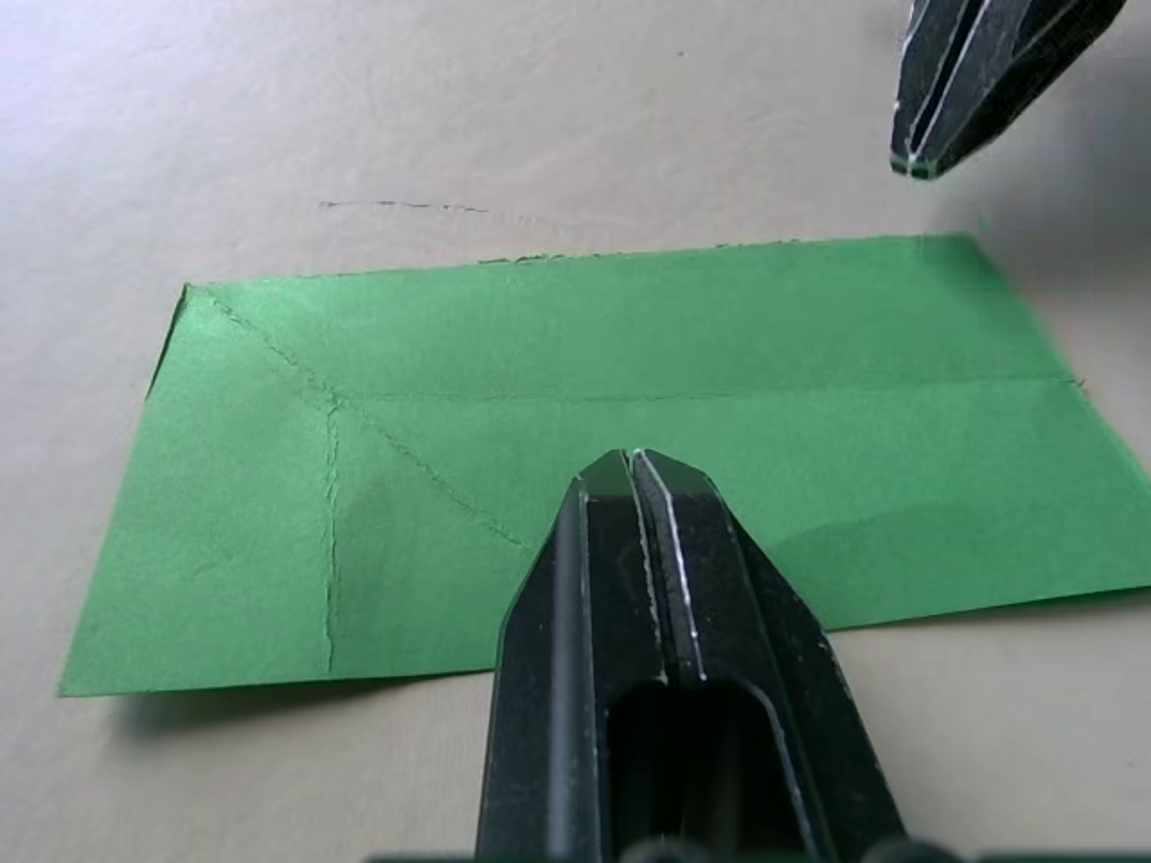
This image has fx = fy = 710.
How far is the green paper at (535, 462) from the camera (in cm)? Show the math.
Real size ≈ 15.4 cm
Edges: (121, 494), (1100, 419)
Size in pixels = sqrt((1100 - 121)^2 + (494 - 419)^2) = 982 px
Depth = focal length * real size / size in pixels = 710 * 15.4 / 982 = 11.1 cm
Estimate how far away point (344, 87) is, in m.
0.17
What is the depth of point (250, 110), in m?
0.17
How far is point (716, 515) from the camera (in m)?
0.07
